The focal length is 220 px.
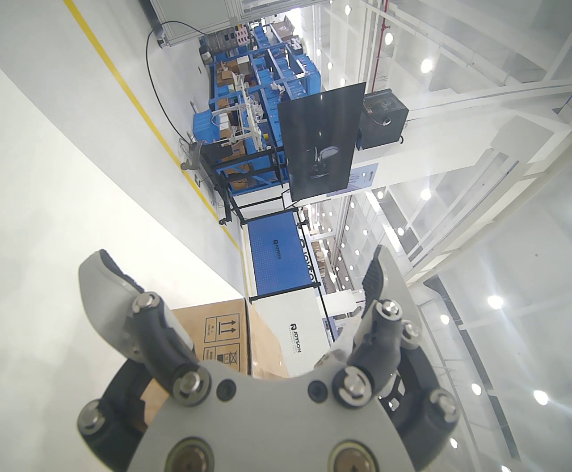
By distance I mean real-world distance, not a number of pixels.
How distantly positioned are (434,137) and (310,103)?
243.5 centimetres

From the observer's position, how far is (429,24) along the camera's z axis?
3.276 meters

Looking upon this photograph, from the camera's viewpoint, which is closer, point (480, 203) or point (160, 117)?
point (160, 117)

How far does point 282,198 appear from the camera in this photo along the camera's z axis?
361.2 centimetres

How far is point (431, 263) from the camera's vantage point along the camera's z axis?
447.2 centimetres

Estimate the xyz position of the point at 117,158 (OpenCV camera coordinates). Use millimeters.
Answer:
(-932, -486, 1240)

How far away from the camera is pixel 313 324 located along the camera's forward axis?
9.815ft

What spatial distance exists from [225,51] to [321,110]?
3399mm

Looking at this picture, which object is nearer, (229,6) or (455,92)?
(229,6)

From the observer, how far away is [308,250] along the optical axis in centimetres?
361.3

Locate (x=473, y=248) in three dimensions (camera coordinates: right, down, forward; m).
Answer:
(3.974, 0.172, 4.040)

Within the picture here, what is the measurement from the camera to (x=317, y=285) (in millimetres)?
3261

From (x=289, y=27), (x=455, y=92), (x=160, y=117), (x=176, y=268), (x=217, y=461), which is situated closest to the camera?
(x=217, y=461)

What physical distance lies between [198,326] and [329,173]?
9.319 feet

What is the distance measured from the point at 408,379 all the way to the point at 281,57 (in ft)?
18.106

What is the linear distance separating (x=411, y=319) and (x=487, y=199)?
16.145ft

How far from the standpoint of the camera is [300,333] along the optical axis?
2.965 m

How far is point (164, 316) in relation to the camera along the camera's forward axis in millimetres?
73

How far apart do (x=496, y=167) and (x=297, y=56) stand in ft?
13.455

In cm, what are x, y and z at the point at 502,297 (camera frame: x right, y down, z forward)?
(416.7, 103.7, 360.1)

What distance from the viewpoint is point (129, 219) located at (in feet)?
1.090

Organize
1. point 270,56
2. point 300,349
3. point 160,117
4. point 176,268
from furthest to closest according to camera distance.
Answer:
point 270,56, point 300,349, point 160,117, point 176,268
